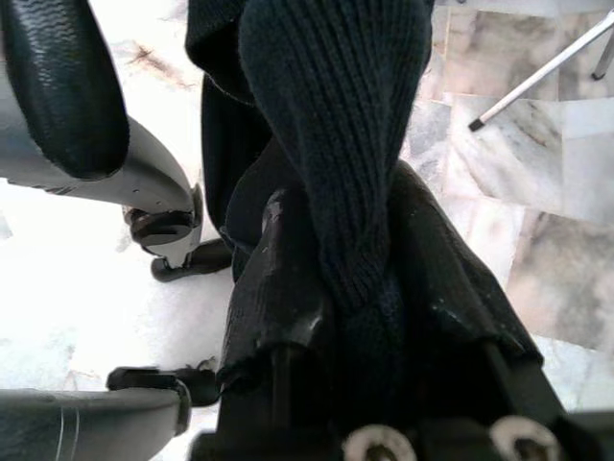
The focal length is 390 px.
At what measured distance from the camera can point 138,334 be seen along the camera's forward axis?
736mm

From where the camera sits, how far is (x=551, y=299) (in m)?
0.830

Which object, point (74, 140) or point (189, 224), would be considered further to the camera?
point (189, 224)

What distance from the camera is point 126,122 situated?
0.178 m

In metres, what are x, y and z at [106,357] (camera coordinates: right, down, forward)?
(-0.374, 0.248, 0.719)

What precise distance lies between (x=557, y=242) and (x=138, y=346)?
91.3cm

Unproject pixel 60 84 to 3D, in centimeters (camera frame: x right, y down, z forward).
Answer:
(-9.6, -5.4, 15.0)

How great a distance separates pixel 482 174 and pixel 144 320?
79.8 cm

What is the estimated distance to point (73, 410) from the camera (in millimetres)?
287

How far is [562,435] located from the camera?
0.060 meters

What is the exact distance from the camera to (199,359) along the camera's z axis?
732mm

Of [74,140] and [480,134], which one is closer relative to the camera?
[74,140]

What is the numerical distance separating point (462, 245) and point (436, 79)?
1.030m

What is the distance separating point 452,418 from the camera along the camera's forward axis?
0.203 feet

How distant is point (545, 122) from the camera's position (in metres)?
0.965

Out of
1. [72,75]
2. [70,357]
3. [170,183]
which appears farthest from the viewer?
[70,357]

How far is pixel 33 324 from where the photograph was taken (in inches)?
28.62

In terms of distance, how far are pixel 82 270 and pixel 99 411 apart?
0.537 meters

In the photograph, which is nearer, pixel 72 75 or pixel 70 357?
pixel 72 75

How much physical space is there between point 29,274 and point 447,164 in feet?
3.003

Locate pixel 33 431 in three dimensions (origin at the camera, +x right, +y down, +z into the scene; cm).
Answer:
(-17.7, 13.4, 25.0)

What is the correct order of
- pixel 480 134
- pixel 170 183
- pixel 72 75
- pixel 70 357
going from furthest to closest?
pixel 480 134
pixel 70 357
pixel 170 183
pixel 72 75

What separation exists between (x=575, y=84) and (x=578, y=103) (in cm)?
5.6
